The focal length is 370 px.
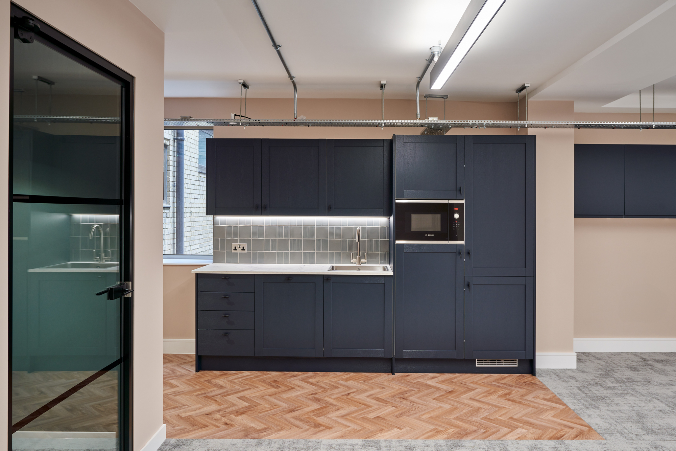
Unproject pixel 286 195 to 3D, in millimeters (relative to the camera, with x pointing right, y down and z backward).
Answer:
(-552, -321, -4020)

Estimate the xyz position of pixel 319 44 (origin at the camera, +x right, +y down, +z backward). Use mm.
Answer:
(-144, -1418, -2922)

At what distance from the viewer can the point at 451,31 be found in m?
2.67

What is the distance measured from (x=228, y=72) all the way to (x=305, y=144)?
1.01m

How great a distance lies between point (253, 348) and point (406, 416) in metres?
1.64

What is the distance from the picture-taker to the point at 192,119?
3.75 metres

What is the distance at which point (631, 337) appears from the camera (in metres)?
4.45

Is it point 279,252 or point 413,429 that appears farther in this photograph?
point 279,252

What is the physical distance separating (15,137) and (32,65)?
1.08ft

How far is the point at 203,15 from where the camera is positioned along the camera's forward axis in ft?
8.18

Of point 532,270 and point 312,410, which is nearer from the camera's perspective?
point 312,410

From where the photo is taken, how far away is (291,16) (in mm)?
2512

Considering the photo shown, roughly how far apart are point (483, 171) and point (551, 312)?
1.71 m

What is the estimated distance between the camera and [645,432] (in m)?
2.71

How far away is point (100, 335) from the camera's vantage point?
6.68ft

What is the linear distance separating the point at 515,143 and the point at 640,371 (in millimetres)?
2675

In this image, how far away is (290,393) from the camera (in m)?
3.32

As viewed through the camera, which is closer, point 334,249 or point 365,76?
point 365,76

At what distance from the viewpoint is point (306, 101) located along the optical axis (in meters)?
4.29

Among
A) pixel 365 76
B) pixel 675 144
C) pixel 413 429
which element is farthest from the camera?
pixel 675 144

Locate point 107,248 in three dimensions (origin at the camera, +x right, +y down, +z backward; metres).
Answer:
(-1.28, 0.13, -2.07)

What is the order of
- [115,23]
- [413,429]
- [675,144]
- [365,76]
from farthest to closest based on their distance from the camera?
[675,144], [365,76], [413,429], [115,23]

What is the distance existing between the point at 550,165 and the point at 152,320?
401 cm
